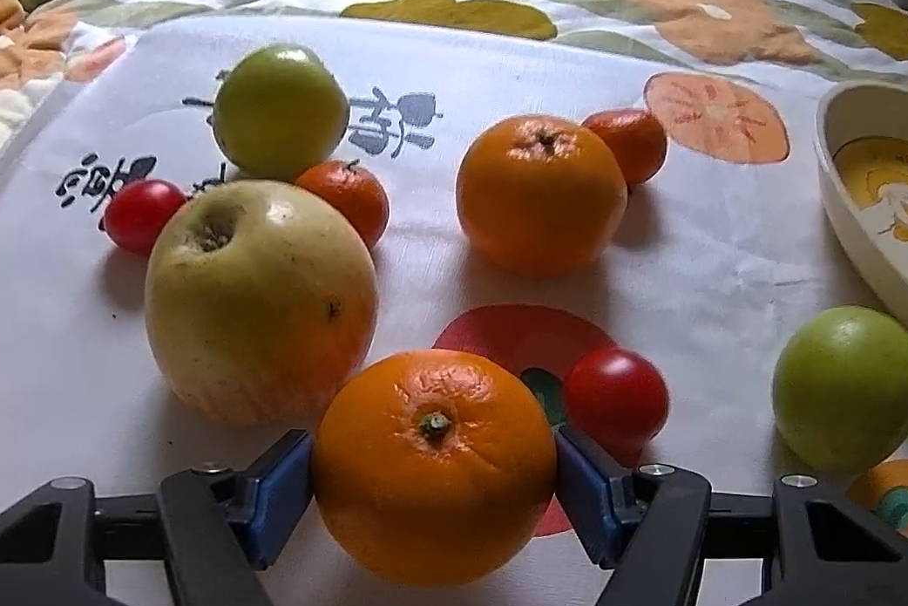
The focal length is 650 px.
(1) 10 centimetres of clearance, enough for the large orange at pixel (434, 455)?
Solution: Yes.
(2) How much distance separates the camera from the large orange at pixel (434, 455)? Round it. Tell me briefly.
Solution: 12 centimetres.
(3) Need depth of the cream bowl from the camera. Round it. Tell me briefly.
Solution: Around 29 centimetres.
